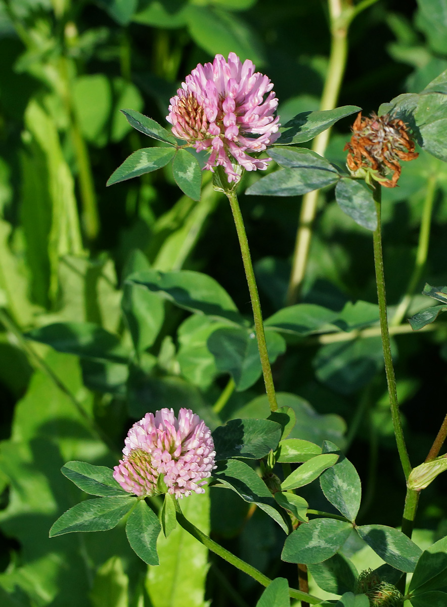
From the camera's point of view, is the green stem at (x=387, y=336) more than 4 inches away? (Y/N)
Y
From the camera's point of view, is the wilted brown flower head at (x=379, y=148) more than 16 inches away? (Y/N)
N
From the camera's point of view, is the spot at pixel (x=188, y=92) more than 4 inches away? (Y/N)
Y
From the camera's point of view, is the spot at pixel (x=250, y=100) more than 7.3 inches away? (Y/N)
Y
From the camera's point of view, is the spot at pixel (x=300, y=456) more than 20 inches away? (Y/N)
N
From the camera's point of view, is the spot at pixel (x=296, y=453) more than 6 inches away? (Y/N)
Y
